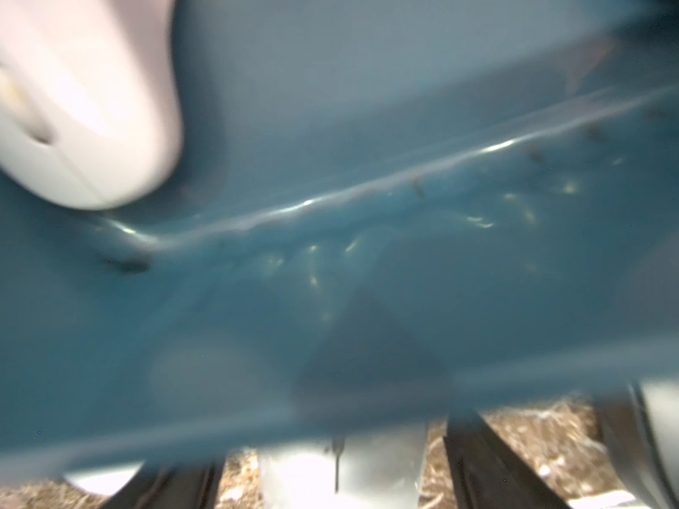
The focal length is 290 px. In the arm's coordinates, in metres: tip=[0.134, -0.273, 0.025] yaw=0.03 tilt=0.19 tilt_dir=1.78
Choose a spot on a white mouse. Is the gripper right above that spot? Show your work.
White mouse: at (57, 82)
Where the gripper would land: (337, 385)
Gap right in the picture ≈ -0.056 m
Gap up in the picture ≈ 0.091 m
Picture right, in the arm's axes = (cos(yaw), sin(yaw)) = (cos(0.03), sin(0.03)) = (1.000, 0.030)
Picture up, in the arm's axes = (-sin(yaw), cos(yaw)) = (-0.030, 1.000)
Move = gap right × picture right + gap up × picture up = -0.056 × (1.000, 0.030) + 0.091 × (-0.030, 1.000) = (-0.059, 0.089) m
New position = tip + move = (0.134, -0.273) + (-0.059, 0.089) = (0.075, -0.184) m
Length of the move = √((-0.059)² + 0.089²) = 0.107 m
Lined up (within 0.02 m)? 0.107 ≥ 0.02, so no
